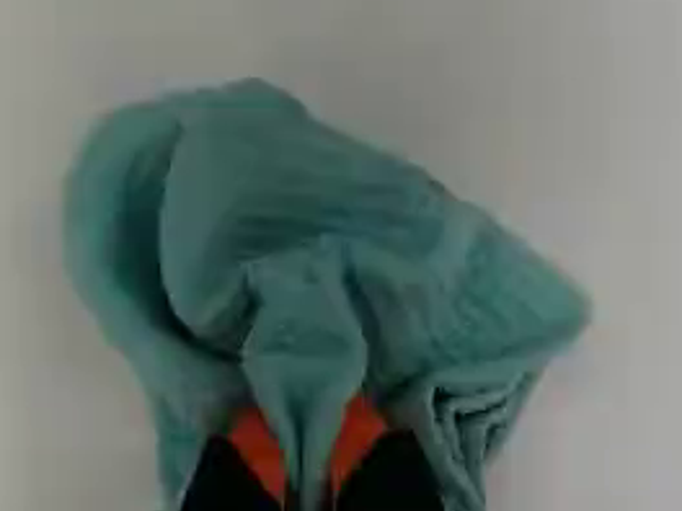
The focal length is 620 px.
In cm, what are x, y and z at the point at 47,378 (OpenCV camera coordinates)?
(-10.5, 4.4, 21.2)

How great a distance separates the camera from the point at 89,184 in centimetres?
17.9

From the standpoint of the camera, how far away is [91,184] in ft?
0.587

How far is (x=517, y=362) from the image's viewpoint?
0.616 ft

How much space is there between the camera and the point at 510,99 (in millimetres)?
218

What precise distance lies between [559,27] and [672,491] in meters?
0.172

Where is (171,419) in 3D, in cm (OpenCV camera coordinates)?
(-5.1, 4.9, 17.9)

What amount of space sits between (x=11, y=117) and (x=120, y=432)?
0.380 ft

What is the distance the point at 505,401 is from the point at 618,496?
0.081 m

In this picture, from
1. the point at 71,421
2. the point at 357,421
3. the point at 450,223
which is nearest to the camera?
the point at 357,421

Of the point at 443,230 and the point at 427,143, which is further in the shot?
the point at 427,143

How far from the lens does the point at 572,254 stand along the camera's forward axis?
222 millimetres

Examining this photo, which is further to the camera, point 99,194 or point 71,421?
point 71,421

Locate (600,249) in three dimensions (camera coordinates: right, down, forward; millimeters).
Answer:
(90, -2, 223)

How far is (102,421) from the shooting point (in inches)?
8.43

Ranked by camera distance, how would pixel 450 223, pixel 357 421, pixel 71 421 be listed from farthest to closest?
pixel 71 421
pixel 450 223
pixel 357 421

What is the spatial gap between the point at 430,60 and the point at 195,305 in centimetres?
11.5

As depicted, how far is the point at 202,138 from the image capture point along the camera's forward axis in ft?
0.553

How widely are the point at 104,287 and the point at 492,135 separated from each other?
5.38 inches

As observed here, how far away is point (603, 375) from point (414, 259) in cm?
9.8

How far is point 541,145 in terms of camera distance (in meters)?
0.220

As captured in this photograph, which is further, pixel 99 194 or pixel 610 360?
pixel 610 360

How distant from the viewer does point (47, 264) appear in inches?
8.27
